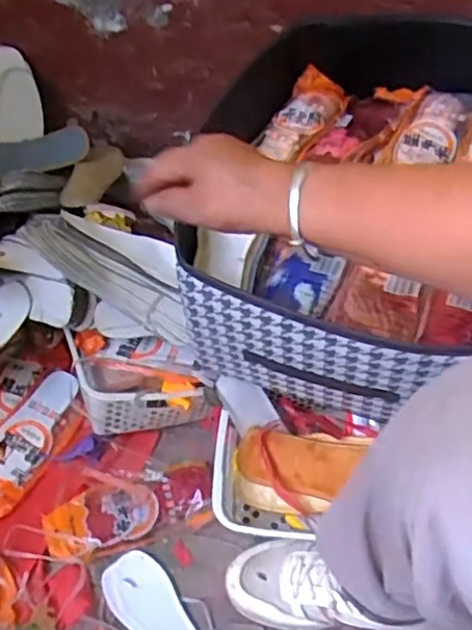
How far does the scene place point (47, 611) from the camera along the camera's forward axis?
68.1 centimetres

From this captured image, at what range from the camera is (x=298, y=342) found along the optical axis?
581 mm

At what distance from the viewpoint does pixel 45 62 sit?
3.468 ft

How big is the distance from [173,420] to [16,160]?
493 mm

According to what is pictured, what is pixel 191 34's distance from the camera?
102.4 centimetres

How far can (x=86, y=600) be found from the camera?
686 millimetres

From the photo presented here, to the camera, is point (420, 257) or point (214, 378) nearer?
point (420, 257)

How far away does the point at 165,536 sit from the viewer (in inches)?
29.45

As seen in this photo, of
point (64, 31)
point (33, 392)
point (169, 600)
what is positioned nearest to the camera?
point (169, 600)

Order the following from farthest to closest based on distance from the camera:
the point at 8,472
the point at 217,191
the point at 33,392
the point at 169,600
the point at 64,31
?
the point at 64,31
the point at 33,392
the point at 8,472
the point at 169,600
the point at 217,191

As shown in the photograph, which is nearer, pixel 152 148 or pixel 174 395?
pixel 174 395

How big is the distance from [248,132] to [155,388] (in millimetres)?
376

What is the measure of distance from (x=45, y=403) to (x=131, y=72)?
572mm

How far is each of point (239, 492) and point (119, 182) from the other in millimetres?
552

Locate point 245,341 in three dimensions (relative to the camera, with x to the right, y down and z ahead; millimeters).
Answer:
(10, 26, 624)

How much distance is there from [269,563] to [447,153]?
50.8 cm

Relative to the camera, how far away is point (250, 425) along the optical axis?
740 mm

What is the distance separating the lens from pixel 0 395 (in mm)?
866

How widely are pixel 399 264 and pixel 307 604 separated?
41.2 centimetres

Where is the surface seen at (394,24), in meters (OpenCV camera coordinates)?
(0.187, -0.342, 0.774)

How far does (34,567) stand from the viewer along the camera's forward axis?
0.71m

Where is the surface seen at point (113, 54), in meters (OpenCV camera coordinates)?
(-0.197, -0.419, 1.060)
